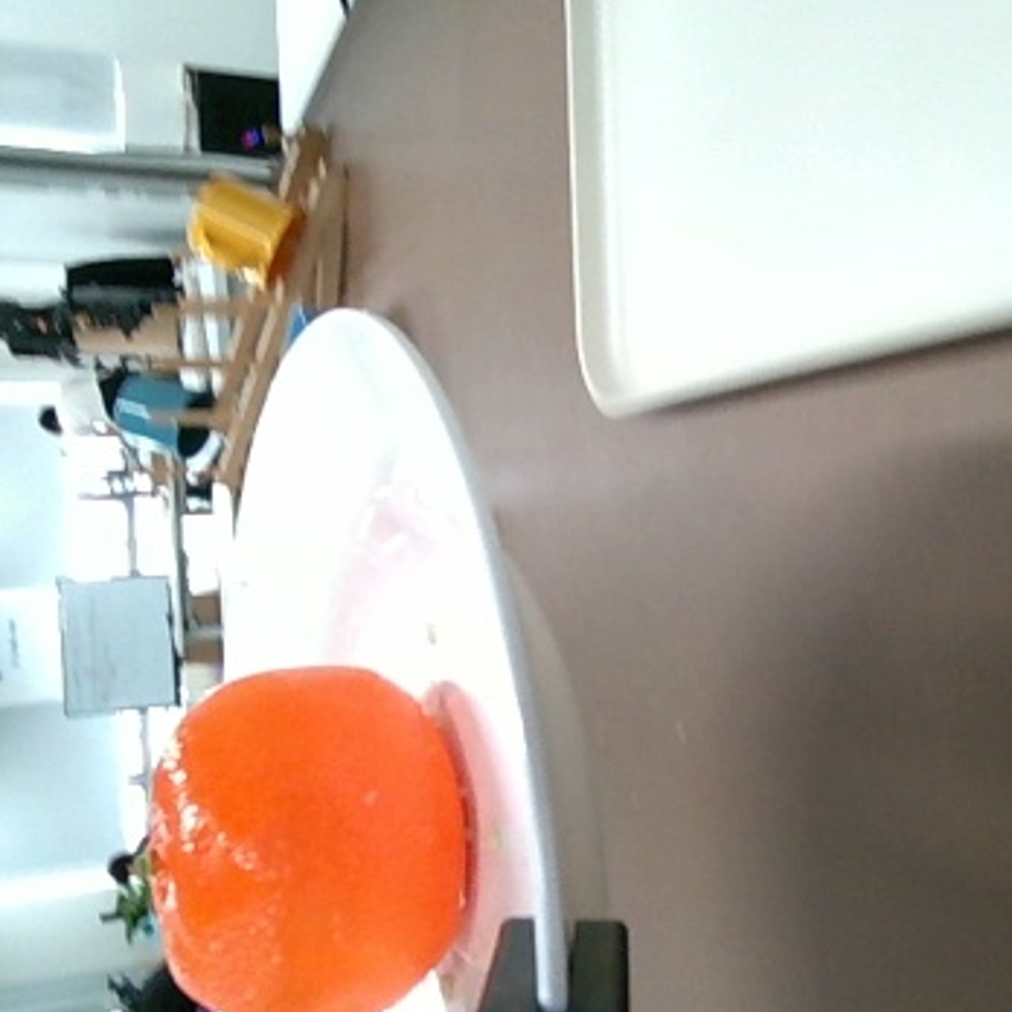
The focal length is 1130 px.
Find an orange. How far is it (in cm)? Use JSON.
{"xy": [306, 844], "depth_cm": 20.7}
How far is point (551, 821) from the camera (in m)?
0.14
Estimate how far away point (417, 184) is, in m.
0.68
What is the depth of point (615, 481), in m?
0.43
